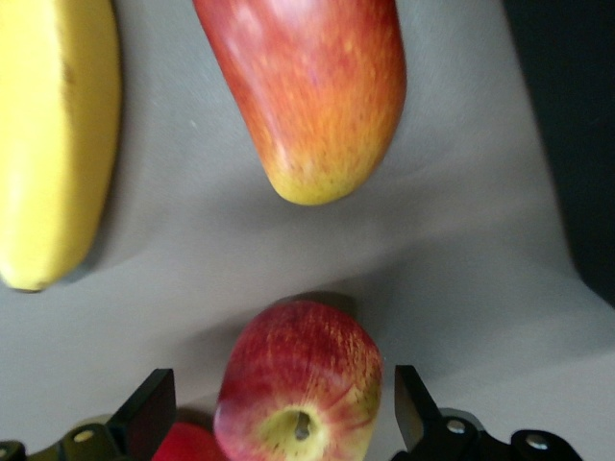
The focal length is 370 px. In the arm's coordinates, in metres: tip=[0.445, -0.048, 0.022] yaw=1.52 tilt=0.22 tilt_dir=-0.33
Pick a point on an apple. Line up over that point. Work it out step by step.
Apple: pixel (299, 385)
Where the gripper would land: (287, 375)
Error right in the picture: about 0.008 m
Error up in the picture: about 0.015 m (measured in the arm's xy plane; from this camera angle, the point appears below the landing spot)
Picture right, in the arm's axes = (cos(yaw), sin(yaw)) = (cos(1.52), sin(1.52)) = (0.051, 0.999)
Picture up, in the arm's axes = (-sin(yaw), cos(yaw)) = (-0.999, 0.051)
Move = error right * picture right + error up * picture up = 0.008 * (0.051, 0.999) + 0.015 * (-0.999, 0.051) = (-0.015, 0.009) m
New position = tip + move = (0.445, -0.048) + (-0.015, 0.009) = (0.430, -0.039) m
Distance to move = sqrt((-0.015)^2 + 0.009^2) = 0.017 m
Lined up before the move (within 0.02 m)? 0.017 < 0.02, so yes
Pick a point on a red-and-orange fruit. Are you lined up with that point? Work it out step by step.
Red-and-orange fruit: pixel (312, 91)
Where the gripper would land: (287, 375)
Error right in the picture: about 0.014 m
Error up in the picture: about 0.116 m
Picture right, in the arm's axes = (cos(yaw), sin(yaw)) = (cos(1.52), sin(1.52)) = (0.051, 0.999)
Picture up, in the arm's axes = (-sin(yaw), cos(yaw)) = (-0.999, 0.051)
Move = error right * picture right + error up * picture up = 0.014 * (0.051, 0.999) + 0.116 * (-0.999, 0.051) = (-0.115, 0.020) m
New position = tip + move = (0.445, -0.048) + (-0.115, 0.020) = (0.330, -0.028) m
Distance to move = sqrt((-0.115)^2 + 0.020^2) = 0.117 m
Lined up (within 0.02 m)? 0.117 >= 0.02, so no
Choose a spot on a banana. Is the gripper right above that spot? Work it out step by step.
Banana: pixel (53, 134)
Where the gripper would land: (287, 375)
Error right in the picture: about -0.082 m
Error up in the picture: about 0.104 m
Picture right, in the arm's axes = (cos(yaw), sin(yaw)) = (cos(1.52), sin(1.52)) = (0.051, 0.999)
Picture up, in the arm's axes = (-sin(yaw), cos(yaw)) = (-0.999, 0.051)
Move = error right * picture right + error up * picture up = -0.082 * (0.051, 0.999) + 0.104 * (-0.999, 0.051) = (-0.108, -0.077) m
New position = tip + move = (0.445, -0.048) + (-0.108, -0.077) = (0.337, -0.125) m
Distance to move = sqrt((-0.108)^2 + (-0.077)^2) = 0.133 m
Lined up (within 0.02 m)? 0.133 >= 0.02, so no
